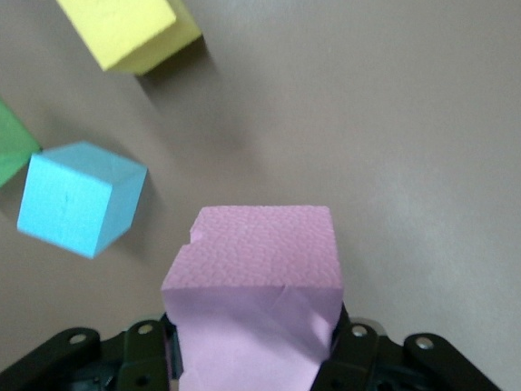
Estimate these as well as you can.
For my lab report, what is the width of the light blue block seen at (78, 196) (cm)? Approximately 8.4 cm.
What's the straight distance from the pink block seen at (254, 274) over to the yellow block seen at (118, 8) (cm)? Approximately 19.2 cm.
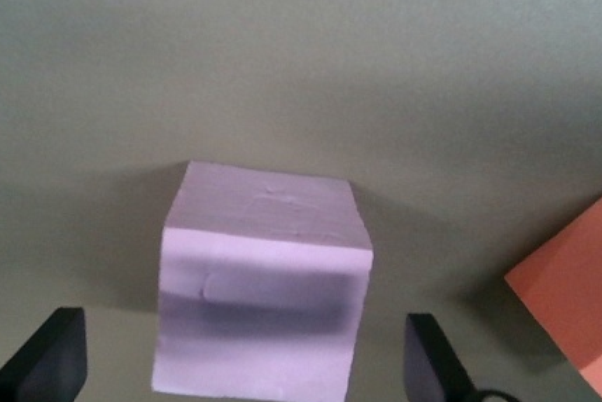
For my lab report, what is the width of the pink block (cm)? Approximately 6.1 cm.
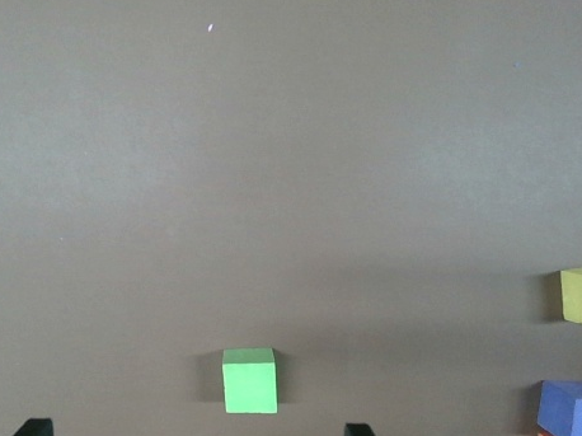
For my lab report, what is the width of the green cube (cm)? Approximately 6.1 cm.
